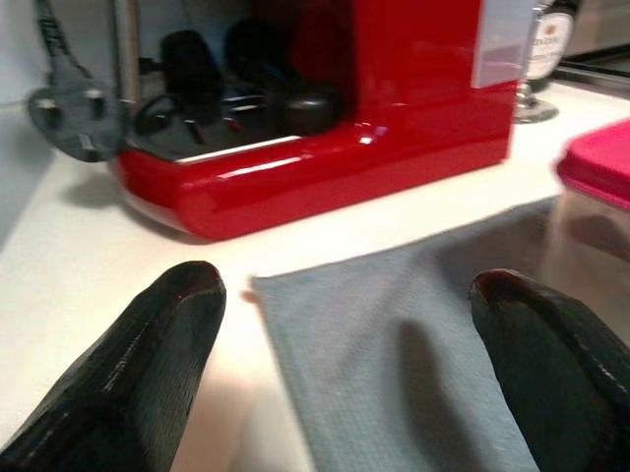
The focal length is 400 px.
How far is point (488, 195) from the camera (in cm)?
22.7
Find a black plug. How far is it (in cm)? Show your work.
Pixel: (74, 112)
Opposite edges: (28, 113), (86, 69)
Apparent span = √((86 - 28)² + (113 - 69)²) = 73 px
Physical span ≈ 3.5 cm
Distance from the camera = focal length · physical span / apparent span = 400 · 3.5 / 73 = 19.2 cm
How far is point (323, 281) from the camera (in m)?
0.167
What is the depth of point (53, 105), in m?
0.192
